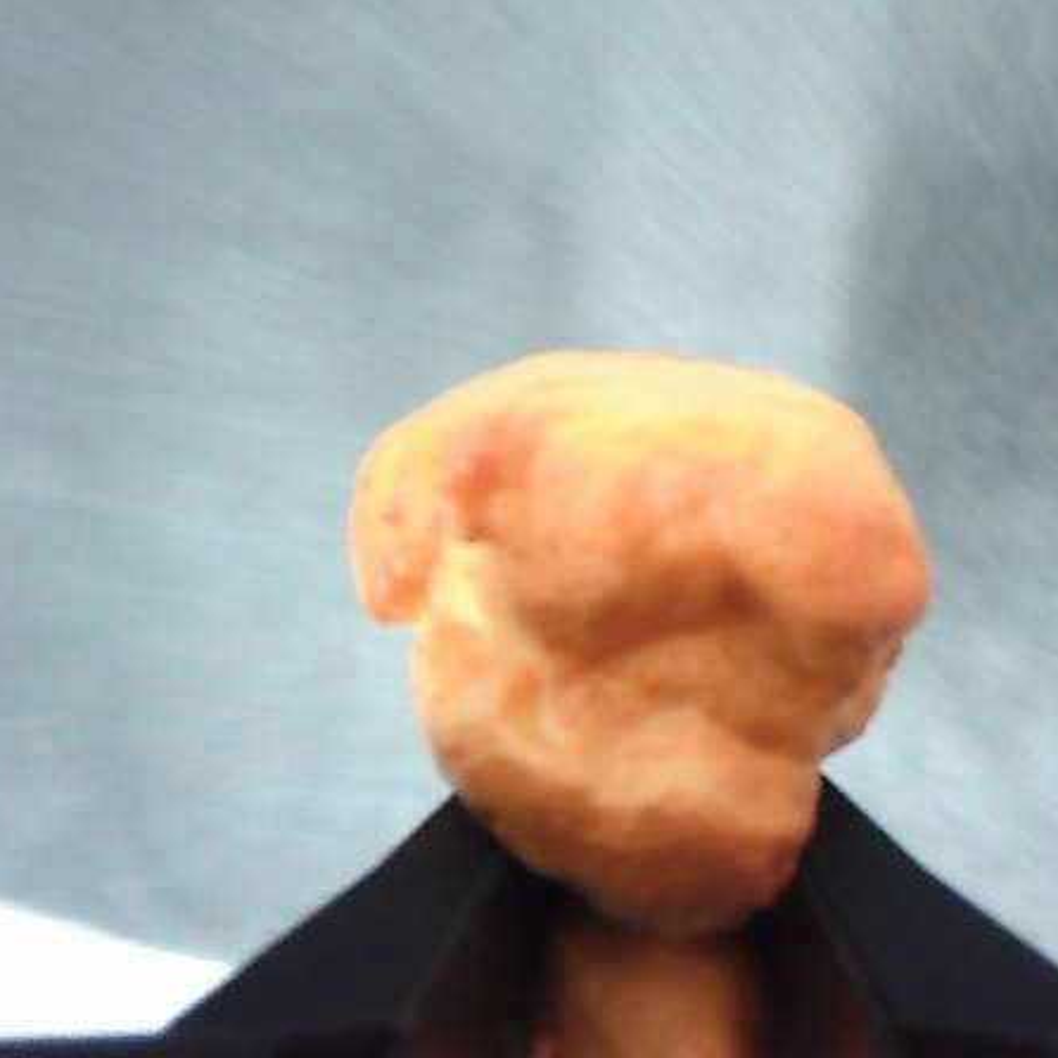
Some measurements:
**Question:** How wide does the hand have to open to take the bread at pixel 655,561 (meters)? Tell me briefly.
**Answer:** The bread at pixel 655,561 is approximately 0.045 meters in width.

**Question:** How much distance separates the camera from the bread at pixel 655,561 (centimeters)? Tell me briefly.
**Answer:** In this image, the depth of the bread at pixel 655,561 is roughly 7.6 centimeters.

